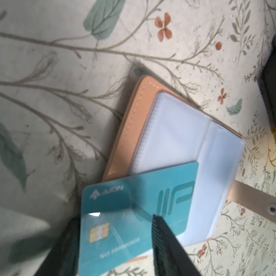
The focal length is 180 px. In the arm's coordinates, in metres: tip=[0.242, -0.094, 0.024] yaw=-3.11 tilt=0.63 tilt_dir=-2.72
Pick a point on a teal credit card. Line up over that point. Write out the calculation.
Teal credit card: at (138, 196)
Going straight down, the gripper lands at: (110, 221)
Gap right in the picture ~ 0.018 m
Gap up in the picture ~ 0.007 m
Picture right, in the arm's axes = (cos(yaw), sin(yaw)) = (cos(-3.11), sin(-3.11)) = (-1.000, -0.032)
Picture up, in the arm's axes = (-sin(yaw), cos(yaw)) = (0.032, -1.000)
Move = gap right * picture right + gap up * picture up = 0.018 * (-1.000, -0.032) + 0.007 * (0.032, -1.000) = (-0.018, -0.008) m
New position = tip + move = (0.242, -0.094) + (-0.018, -0.008) = (0.224, -0.102) m
Distance to move = sqrt((-0.018)**2 + (-0.008)**2) = 0.01970 m
Lined up before the move (within 0.02 m)? 0.01970 < 0.02, so yes
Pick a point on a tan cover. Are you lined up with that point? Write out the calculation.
Tan cover: at (126, 129)
Going straight down, the gripper lands at: (110, 221)
Gap right in the picture ~ 0.011 m
Gap up in the picture ~ 0.046 m
Picture right, in the arm's axes = (cos(yaw), sin(yaw)) = (cos(-3.11), sin(-3.11)) = (-1.000, -0.032)
Picture up, in the arm's axes = (-sin(yaw), cos(yaw)) = (0.032, -1.000)
Move = gap right * picture right + gap up * picture up = 0.011 * (-1.000, -0.032) + 0.046 * (0.032, -1.000) = (-0.010, -0.046) m
New position = tip + move = (0.242, -0.094) + (-0.010, -0.046) = (0.232, -0.140) m
Distance to move = sqrt((-0.010)**2 + (-0.046)**2) = 0.047 m
Lined up (within 0.02 m)? 0.047 >= 0.02, so no
